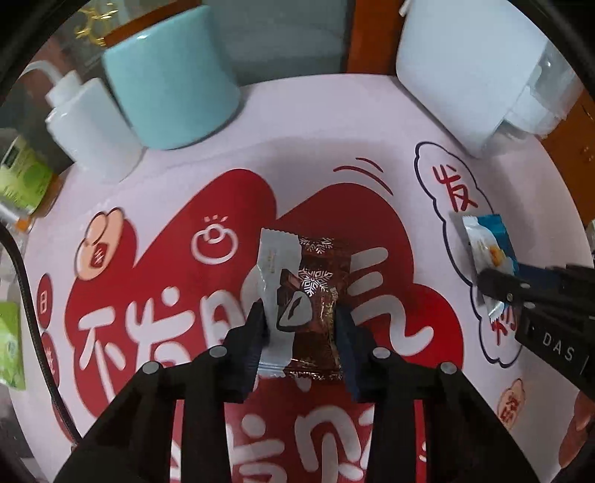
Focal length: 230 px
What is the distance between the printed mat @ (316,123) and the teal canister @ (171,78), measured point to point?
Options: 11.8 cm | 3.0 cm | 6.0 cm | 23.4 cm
11.8 cm
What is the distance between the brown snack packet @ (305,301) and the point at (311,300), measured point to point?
0.3 cm
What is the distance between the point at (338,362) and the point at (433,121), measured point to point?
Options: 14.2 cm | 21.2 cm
21.2 cm
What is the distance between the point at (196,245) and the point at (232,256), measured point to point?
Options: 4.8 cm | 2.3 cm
2.3 cm
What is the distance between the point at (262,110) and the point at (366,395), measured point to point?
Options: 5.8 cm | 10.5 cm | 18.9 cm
18.9 cm
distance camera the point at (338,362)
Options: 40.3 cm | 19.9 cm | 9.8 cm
9.8 cm
